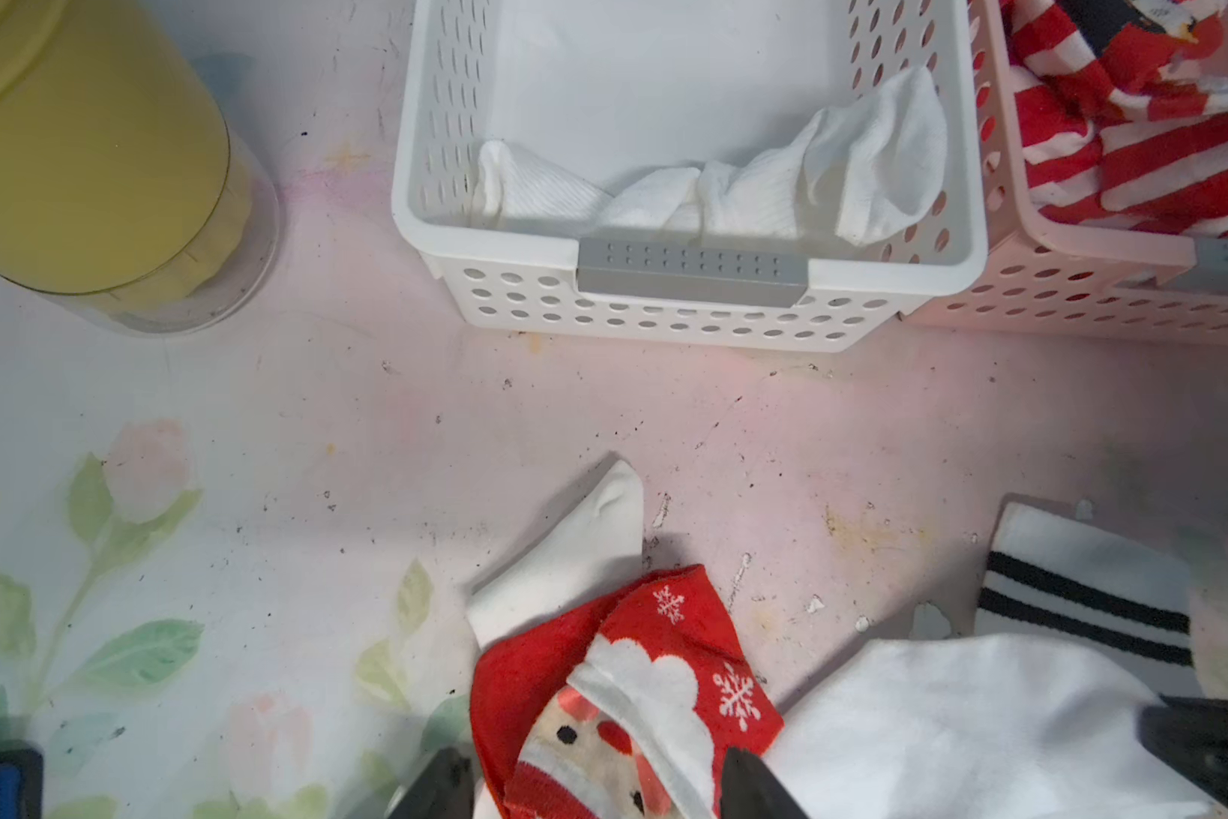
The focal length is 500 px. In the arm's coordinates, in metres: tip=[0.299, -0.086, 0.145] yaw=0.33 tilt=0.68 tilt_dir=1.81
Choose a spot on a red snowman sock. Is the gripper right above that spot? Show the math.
Red snowman sock: at (642, 709)
Where the gripper would land: (579, 662)
Gap right in the picture ≈ 0.023 m
Gap up in the picture ≈ -0.015 m
Picture right, in the arm's axes = (cos(yaw), sin(yaw)) = (cos(0.33), sin(0.33)) = (0.946, 0.324)
Picture up, in the arm's axes = (-sin(yaw), cos(yaw)) = (-0.324, 0.946)
Move = gap right × picture right + gap up × picture up = 0.023 × (0.946, 0.324) + (-0.015) × (-0.324, 0.946) = (0.027, -0.007) m
Target = tip + move = (0.299, -0.086) + (0.027, -0.007) = (0.326, -0.093) m
Length of the move = √(0.027² + (-0.007)²) = 0.028 m
Lined up (within 0.02 m)? 0.028 ≥ 0.02, so no
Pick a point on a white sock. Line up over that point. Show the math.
White sock: at (829, 172)
Where the gripper would land: (579, 662)
Gap right in the picture ≈ 0.109 m
Gap up in the picture ≈ 0.194 m
Picture right, in the arm's axes = (cos(yaw), sin(yaw)) = (cos(0.33), sin(0.33)) = (0.946, 0.324)
Picture up, in the arm's axes = (-sin(yaw), cos(yaw)) = (-0.324, 0.946)
Move = gap right × picture right + gap up × picture up = 0.109 × (0.946, 0.324) + 0.194 × (-0.324, 0.946) = (0.040, 0.219) m
Target = tip + move = (0.299, -0.086) + (0.040, 0.219) = (0.339, 0.133) m
Length of the move = √(0.040² + 0.219²) = 0.223 m
Lined up before the move (within 0.02 m)? 0.223 ≥ 0.02, so no
